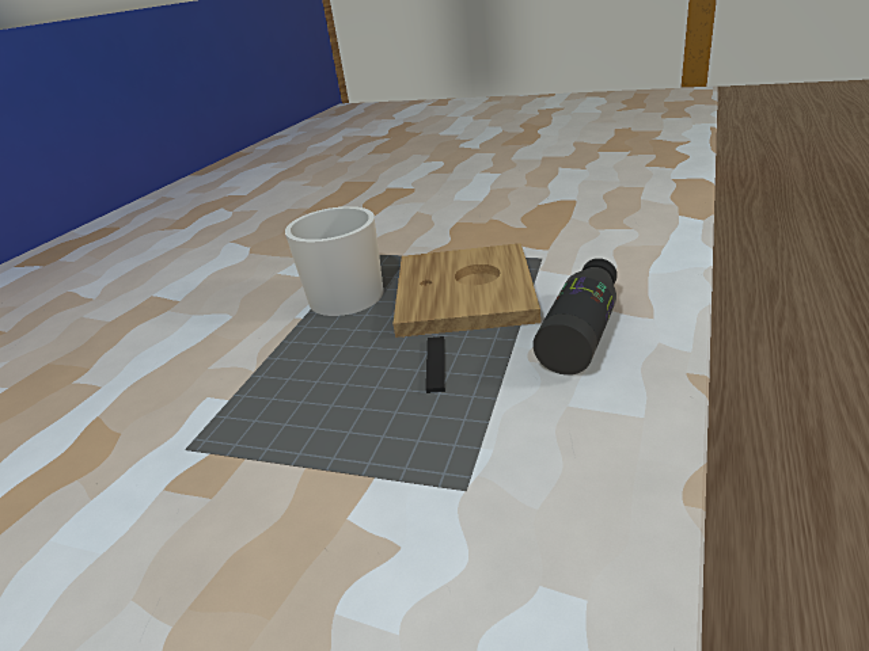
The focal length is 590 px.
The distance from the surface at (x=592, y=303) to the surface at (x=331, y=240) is 9 inches.
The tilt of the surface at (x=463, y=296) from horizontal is 0°.
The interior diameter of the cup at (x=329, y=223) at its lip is 3 inches.
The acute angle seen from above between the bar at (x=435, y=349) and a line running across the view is 89°.
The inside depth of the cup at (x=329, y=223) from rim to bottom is 3 inches.
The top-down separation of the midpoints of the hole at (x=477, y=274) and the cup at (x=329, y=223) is 5 inches.
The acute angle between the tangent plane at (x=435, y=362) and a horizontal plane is 0°.
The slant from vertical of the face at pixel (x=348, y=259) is 3°.
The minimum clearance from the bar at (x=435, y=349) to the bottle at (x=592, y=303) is 3 inches.
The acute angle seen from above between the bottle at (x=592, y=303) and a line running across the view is 64°.
